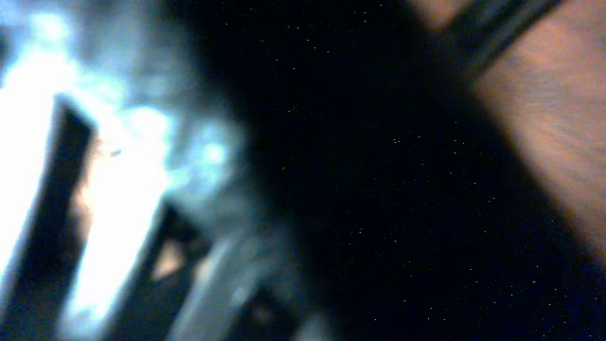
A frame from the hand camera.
Looking through the camera, the surface at 553,168 is about 9.8 cm away.
The estimated depth of the surface at 601,180 from the camera is 9.2 cm.
distance from the surface at 546,164 to the surface at 597,213 is roughly 1.9 cm
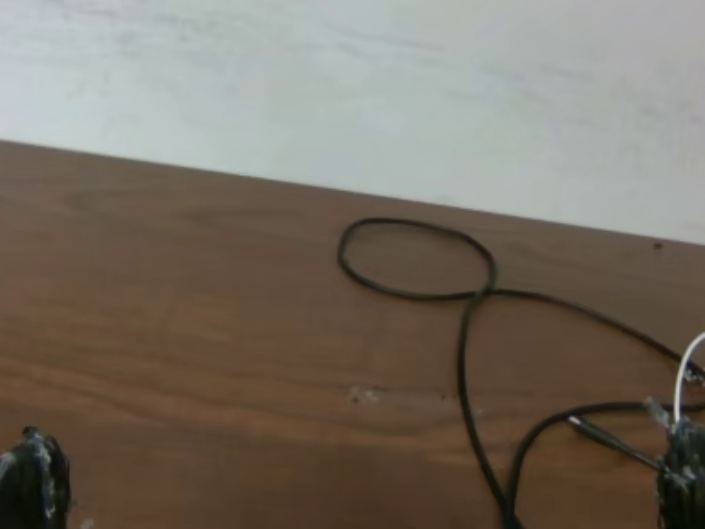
Looking through the camera, the surface at 396,288 is about 46.9 cm away.
The estimated depth of the surface at 220,286 from the camera is 43.4 cm.
distance from the surface at 618,224 to the surface at 220,286 is roughly 43.4 cm
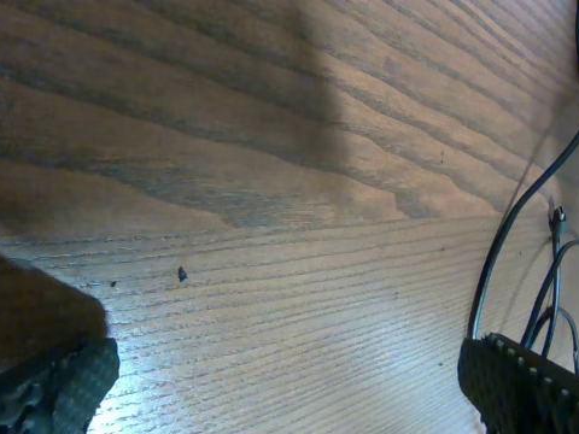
Looking through the camera, the surface at 577,245 is about 36.0 cm away.
The estimated depth of the surface at 124,379 from the camera is 10.4 cm.
distance from the surface at 577,245 to the surface at 545,110 is roughly 18.5 cm
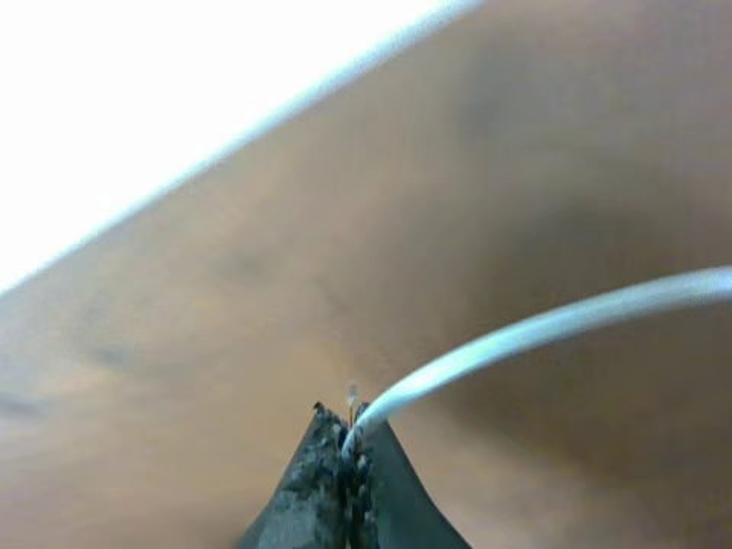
Looking through the camera, the surface at 293,102 is about 29.1 cm away.
The estimated depth of the surface at 119,420 from the camera is 25.6 cm.
distance from the surface at 119,420 to the surface at 578,163 is roughly 25.5 cm
